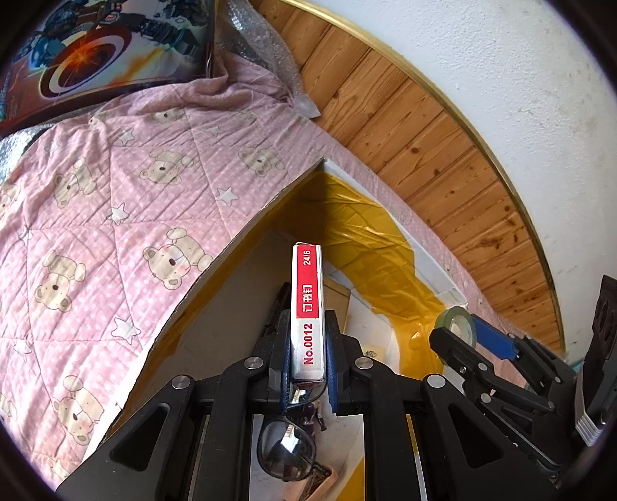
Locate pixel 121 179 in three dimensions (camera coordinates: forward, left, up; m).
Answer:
(0.201, 0.209, 0.086)

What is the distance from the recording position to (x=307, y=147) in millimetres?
388

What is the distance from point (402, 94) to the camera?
0.349m

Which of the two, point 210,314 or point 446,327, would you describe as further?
point 210,314

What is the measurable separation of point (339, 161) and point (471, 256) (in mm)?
413

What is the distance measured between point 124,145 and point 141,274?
17.9cm

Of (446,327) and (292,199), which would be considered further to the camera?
(292,199)

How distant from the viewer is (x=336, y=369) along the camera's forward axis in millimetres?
77

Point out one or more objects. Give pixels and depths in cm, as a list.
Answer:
- red-and-white staple box (307,308): 10.5 cm
- open cardboard box (424,266): 21.8 cm
- tape roll (456,325): 15.3 cm

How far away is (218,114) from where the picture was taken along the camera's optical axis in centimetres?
31.5

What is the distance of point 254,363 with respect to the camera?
79 mm

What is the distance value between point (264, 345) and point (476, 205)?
1.748 ft

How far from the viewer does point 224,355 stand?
19.1cm

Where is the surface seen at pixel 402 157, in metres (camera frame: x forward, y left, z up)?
(0.438, -0.203, 0.204)

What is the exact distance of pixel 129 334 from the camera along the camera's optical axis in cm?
15.5

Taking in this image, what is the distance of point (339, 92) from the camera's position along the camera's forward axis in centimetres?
39.8

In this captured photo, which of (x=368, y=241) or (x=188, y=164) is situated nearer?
(x=368, y=241)

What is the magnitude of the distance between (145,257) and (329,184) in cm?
18.5
